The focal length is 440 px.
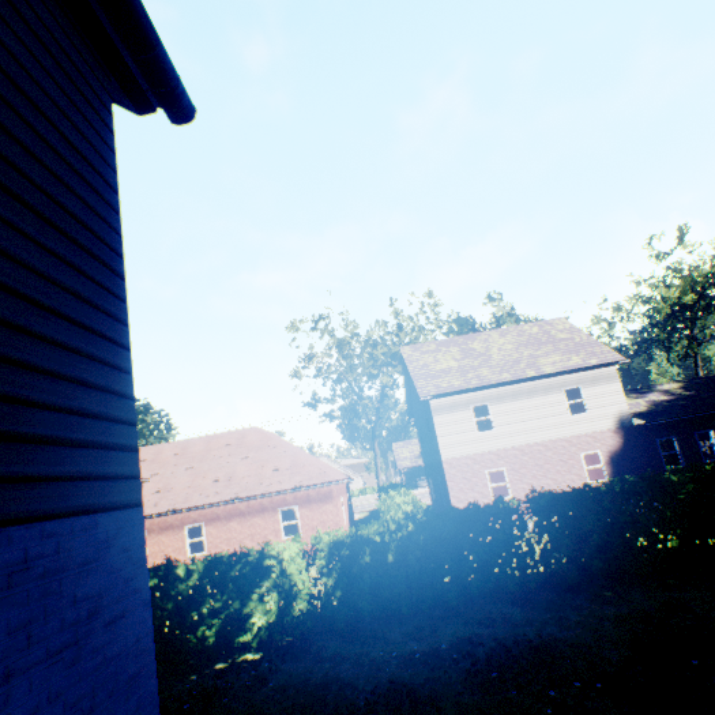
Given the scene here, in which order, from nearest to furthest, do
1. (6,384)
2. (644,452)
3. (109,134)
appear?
(6,384) → (109,134) → (644,452)

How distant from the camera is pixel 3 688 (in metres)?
1.49

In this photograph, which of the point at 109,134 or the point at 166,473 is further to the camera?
the point at 166,473

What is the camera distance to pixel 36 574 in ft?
5.73

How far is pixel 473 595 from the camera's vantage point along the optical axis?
10702mm

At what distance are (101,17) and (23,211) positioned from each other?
1.90 meters

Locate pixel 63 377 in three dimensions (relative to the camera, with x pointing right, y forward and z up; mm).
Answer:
(-1469, 2186, -111)

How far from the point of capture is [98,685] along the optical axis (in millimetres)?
1938

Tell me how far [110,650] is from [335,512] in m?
21.3

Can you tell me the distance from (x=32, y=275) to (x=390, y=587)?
9.83m

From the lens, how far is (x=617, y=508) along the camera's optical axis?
384 inches

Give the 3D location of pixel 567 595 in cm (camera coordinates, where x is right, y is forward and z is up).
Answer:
(477, 952, -544)

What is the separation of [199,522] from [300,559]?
582 inches

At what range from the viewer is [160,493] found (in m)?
23.9

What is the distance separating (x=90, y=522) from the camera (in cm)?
214

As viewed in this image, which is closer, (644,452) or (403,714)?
(403,714)

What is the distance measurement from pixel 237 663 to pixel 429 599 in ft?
14.5

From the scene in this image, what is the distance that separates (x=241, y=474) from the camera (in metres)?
24.2

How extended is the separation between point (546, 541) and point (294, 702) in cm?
648

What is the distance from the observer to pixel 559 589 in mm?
10054

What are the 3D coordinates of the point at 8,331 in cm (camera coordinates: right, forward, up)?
(-151, 191, 10)

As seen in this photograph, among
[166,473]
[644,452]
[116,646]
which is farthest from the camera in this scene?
[166,473]

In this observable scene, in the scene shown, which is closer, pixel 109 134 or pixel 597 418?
pixel 109 134
